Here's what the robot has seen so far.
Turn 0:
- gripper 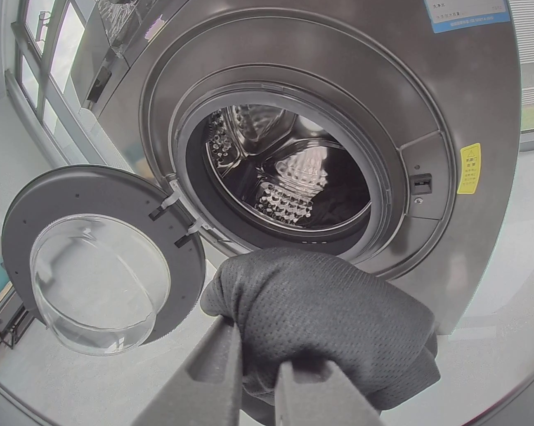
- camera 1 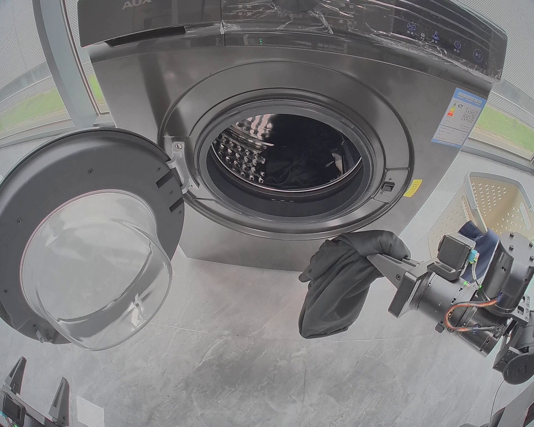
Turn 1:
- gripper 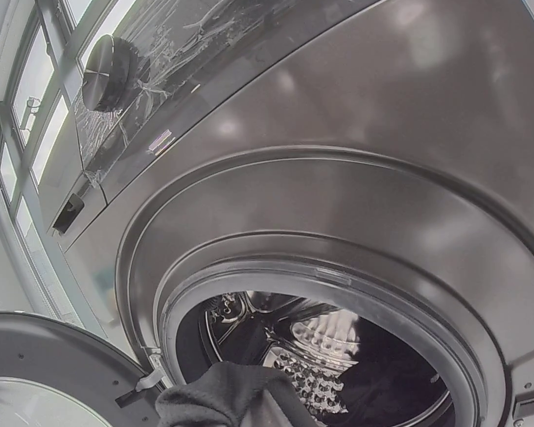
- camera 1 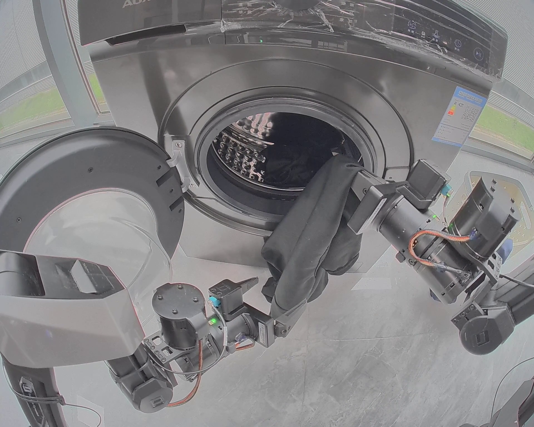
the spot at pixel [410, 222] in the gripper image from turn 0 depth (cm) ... 23
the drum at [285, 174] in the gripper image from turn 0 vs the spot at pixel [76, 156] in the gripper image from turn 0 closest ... drum at [285, 174] in the gripper image from turn 0
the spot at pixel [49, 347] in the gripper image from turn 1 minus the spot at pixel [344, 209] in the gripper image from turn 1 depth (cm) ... 7
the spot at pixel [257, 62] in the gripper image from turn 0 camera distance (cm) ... 17
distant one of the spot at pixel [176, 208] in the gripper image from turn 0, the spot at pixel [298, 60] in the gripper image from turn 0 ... spot at pixel [176, 208] in the gripper image from turn 0
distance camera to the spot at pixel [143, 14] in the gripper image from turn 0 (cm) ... 14
